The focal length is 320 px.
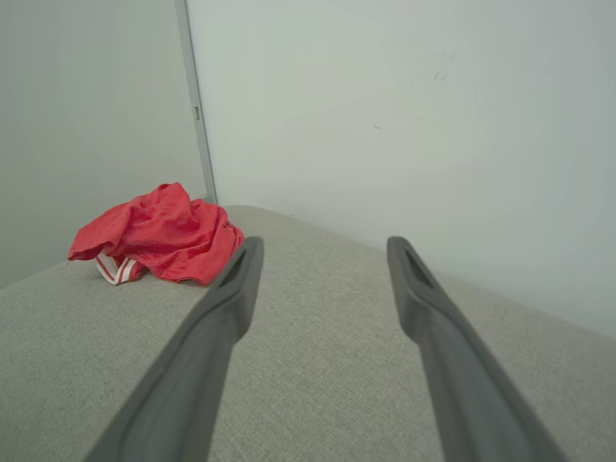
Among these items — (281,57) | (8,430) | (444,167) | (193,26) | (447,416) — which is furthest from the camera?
(193,26)

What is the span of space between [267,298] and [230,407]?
13.4 cm

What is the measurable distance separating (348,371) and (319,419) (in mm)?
51

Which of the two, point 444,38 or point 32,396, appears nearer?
point 32,396

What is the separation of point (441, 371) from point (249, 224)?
0.53 metres

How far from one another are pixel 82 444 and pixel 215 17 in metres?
0.89

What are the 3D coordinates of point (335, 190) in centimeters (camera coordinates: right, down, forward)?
(6.2, -9.3, 70.8)

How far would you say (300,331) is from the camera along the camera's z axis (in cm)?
32.5

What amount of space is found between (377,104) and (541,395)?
0.50 metres

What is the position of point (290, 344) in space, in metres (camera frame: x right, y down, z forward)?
(-0.017, 0.112, 0.310)

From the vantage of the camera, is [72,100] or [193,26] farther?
[193,26]

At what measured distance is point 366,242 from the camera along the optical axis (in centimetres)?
69.6

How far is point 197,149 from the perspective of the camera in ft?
3.21

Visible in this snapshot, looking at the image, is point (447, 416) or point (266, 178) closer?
point (447, 416)

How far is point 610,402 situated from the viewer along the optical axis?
24.3cm

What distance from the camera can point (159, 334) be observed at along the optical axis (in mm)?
328

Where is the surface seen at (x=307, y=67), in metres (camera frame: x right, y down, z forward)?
(-0.002, -0.344, 0.650)

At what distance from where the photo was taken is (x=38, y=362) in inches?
12.27

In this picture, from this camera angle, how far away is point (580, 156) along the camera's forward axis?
0.40 metres

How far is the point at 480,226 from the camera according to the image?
0.52 meters

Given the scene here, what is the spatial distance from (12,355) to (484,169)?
25.60 inches

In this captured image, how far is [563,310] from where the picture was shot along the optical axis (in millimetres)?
468

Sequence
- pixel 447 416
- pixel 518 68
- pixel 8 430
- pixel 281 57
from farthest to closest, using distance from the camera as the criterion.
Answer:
pixel 281 57 > pixel 518 68 > pixel 8 430 > pixel 447 416
